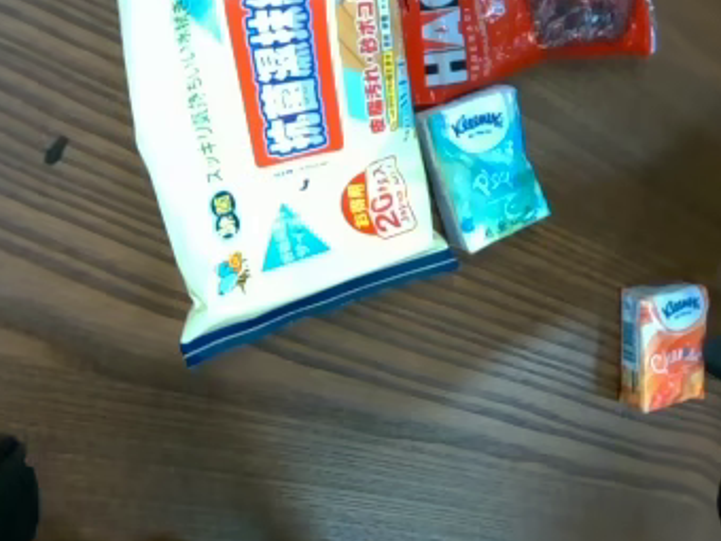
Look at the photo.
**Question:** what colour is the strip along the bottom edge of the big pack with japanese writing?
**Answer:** the strip along its bottom edge is dark blue.

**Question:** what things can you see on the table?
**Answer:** there's a big white pack with japanese writing, two small kleenex packs and a shiny red packet.

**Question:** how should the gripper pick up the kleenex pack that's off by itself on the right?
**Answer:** grip it gently across its narrower sides, since it's a soft pack that could get crushed.

